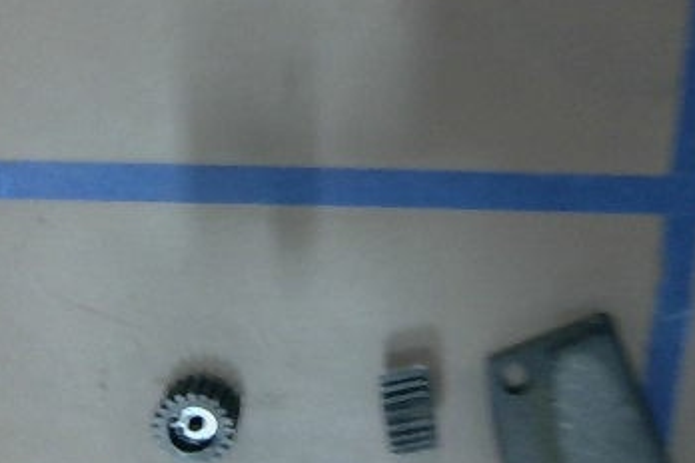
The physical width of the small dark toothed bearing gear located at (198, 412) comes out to 0.025m.
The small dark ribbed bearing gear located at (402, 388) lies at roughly 0.283m from the camera.
